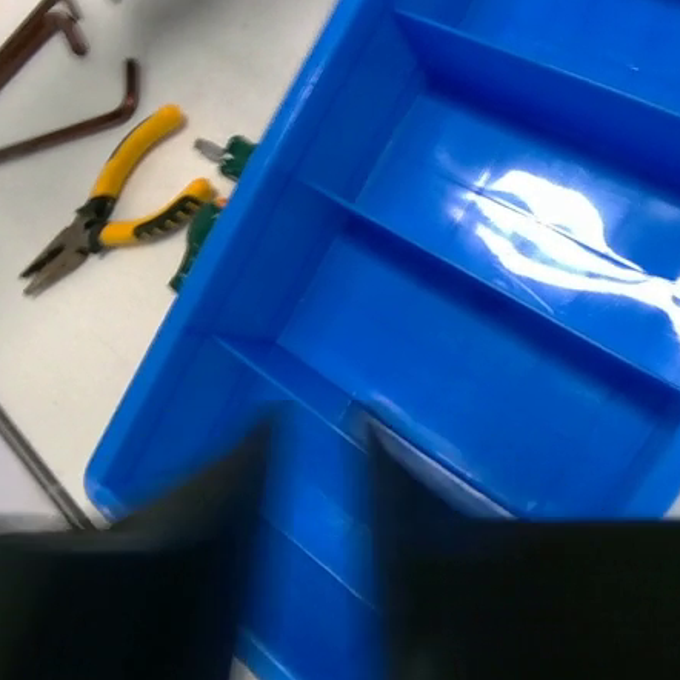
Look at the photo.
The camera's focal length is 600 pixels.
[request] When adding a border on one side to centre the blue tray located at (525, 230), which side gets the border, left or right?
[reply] Right.
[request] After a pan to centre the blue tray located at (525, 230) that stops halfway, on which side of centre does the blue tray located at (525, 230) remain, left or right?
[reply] Right.
